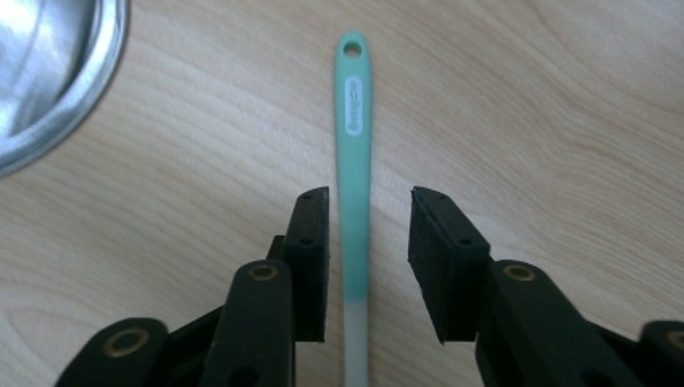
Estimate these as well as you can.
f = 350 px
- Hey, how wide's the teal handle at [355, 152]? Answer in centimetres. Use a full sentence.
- Side to side, the width of the teal handle at [355, 152] is about 1.3 cm.
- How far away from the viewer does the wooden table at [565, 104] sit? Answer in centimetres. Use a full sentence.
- From where the picture was taken, the wooden table at [565, 104] is about 15.1 cm away.
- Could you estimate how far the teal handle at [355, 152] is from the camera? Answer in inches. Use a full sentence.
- From the viewpoint of this photo, the teal handle at [355, 152] is 5.6 in away.
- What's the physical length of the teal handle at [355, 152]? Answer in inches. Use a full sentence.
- The estimate for the length of the teal handle at [355, 152] is 4.3 in.
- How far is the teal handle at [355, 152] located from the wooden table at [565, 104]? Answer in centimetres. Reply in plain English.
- Straight-line distance, the teal handle at [355, 152] to the wooden table at [565, 104]: 9.4 cm.
